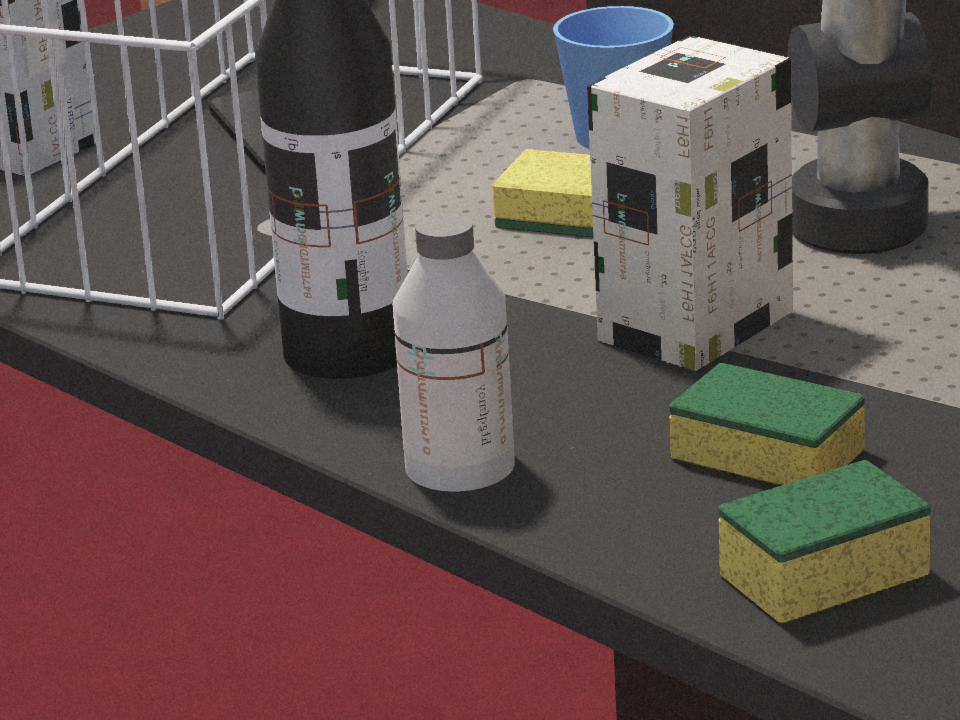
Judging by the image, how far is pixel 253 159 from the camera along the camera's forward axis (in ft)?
6.488

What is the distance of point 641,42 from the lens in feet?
6.300

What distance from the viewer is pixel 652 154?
1.619m

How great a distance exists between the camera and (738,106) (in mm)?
1624

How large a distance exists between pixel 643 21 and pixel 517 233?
217 millimetres

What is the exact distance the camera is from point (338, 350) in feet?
5.476

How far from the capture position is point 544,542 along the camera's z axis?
1495 millimetres

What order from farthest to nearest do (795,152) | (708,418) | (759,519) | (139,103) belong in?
(139,103)
(795,152)
(708,418)
(759,519)

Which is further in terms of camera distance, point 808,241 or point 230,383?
point 808,241

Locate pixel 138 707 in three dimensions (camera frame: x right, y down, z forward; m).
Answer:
(-0.363, 0.369, 3.106)

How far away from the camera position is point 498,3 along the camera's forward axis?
16.617 ft

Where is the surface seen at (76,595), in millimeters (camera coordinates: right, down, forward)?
(-459, 268, 3325)

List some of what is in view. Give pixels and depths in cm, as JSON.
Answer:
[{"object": "bottle", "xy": [453, 362], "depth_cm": 151.5}]

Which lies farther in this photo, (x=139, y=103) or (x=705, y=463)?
(x=139, y=103)

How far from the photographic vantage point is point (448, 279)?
150.8cm

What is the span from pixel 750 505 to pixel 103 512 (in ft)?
7.042

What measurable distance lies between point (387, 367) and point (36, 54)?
42.4 cm

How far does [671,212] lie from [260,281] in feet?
0.980
